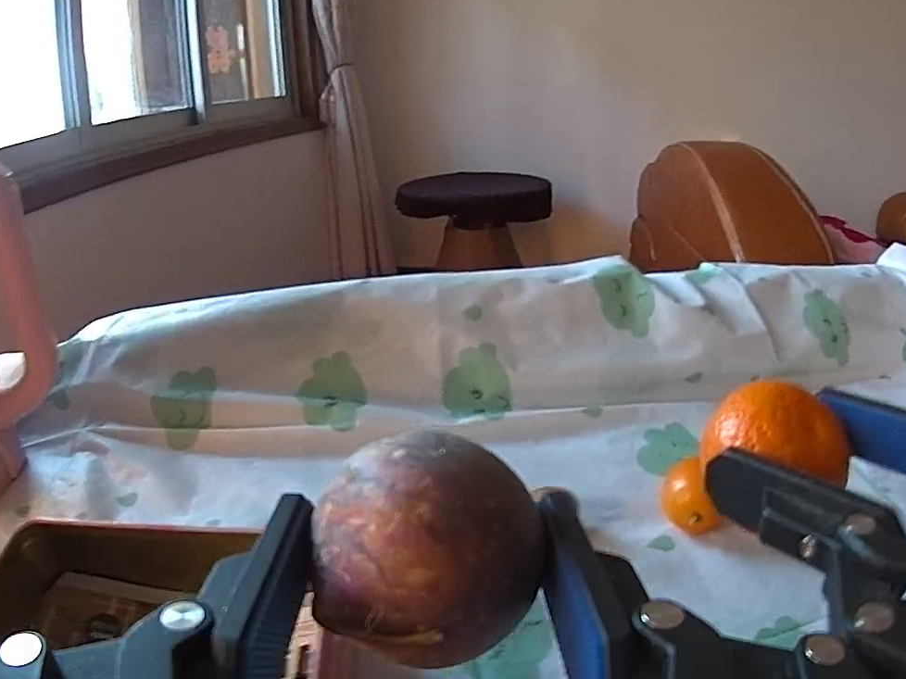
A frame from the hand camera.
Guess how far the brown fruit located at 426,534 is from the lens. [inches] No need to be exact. Around 4 in.
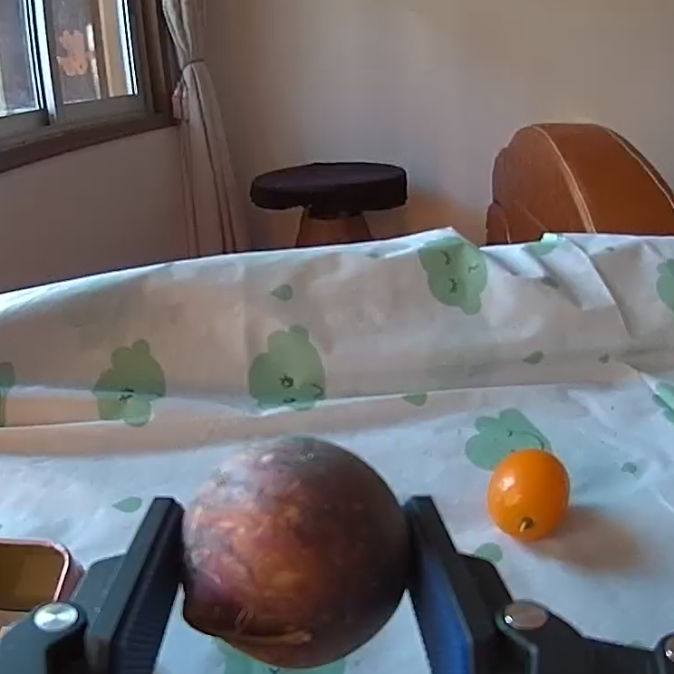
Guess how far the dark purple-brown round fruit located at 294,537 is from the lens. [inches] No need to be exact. Around 4 in.
